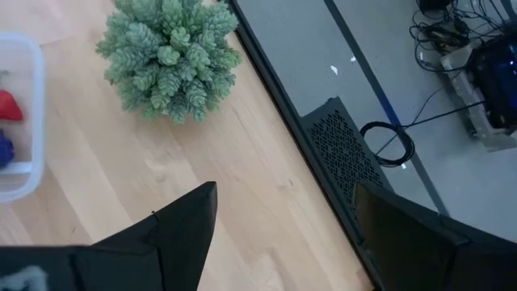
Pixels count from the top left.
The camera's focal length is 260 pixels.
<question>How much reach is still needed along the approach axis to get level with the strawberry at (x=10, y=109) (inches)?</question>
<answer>approximately 7.3 in</answer>
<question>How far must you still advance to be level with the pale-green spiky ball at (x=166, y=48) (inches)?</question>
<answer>approximately 6.3 in</answer>
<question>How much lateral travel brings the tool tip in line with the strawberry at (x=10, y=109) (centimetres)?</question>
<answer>left: 28.6 cm</answer>
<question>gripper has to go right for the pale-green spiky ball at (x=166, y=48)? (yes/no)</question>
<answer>no</answer>
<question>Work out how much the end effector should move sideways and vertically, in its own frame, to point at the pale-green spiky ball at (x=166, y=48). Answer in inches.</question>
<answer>left: 3.8 in, up: 2.2 in</answer>
